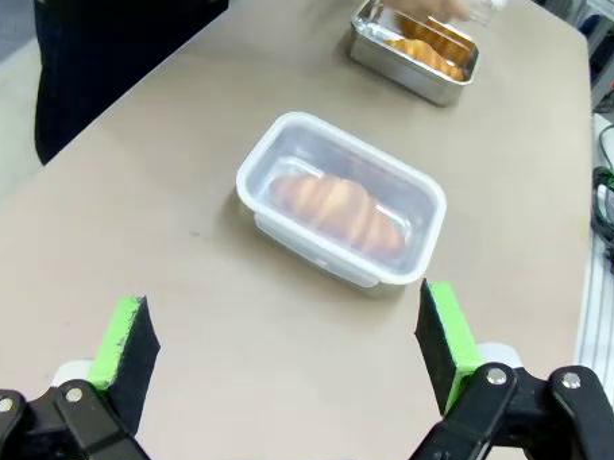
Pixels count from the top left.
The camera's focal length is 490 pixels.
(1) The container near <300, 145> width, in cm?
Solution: About 13.1cm across.
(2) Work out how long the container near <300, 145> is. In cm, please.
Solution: I'd put the container near <300, 145> at 19.4cm.
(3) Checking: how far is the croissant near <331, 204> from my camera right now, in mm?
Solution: 460mm or so.
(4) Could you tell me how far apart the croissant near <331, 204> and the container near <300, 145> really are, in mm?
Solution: Best guess: 77mm.
